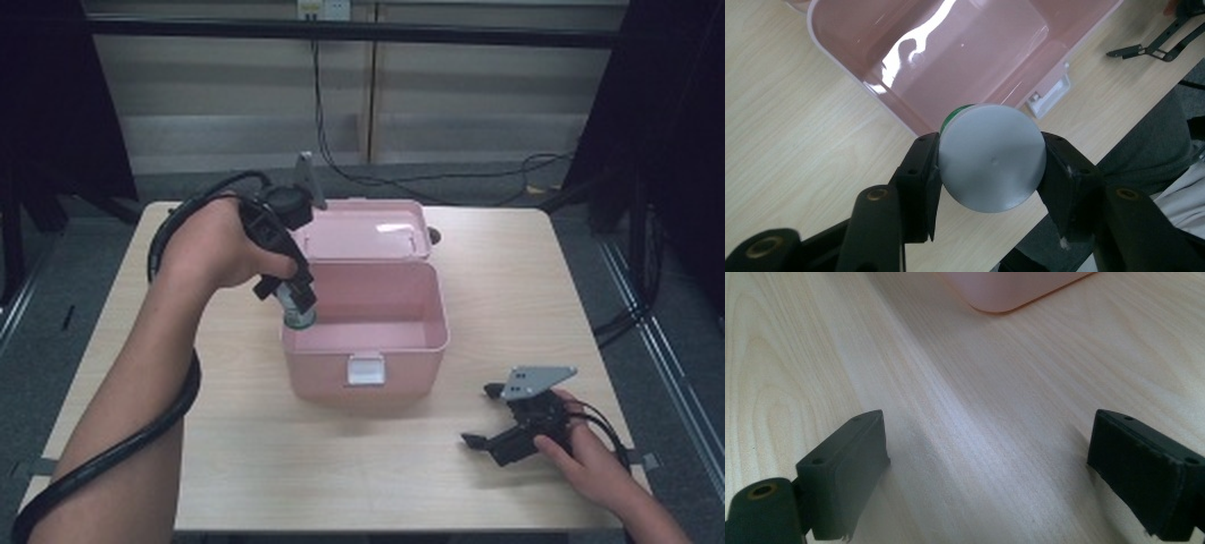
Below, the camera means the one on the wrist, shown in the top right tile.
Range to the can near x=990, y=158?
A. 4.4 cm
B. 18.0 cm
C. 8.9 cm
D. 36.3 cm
C
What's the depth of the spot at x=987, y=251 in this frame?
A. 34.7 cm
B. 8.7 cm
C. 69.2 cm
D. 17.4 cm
A
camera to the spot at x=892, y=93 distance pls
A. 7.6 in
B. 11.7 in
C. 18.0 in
B
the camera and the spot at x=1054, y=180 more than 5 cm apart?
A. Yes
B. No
A
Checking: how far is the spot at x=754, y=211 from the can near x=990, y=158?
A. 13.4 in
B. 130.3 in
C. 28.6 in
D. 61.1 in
A
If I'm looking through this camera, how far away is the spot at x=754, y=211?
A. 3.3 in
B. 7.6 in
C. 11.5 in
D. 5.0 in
C
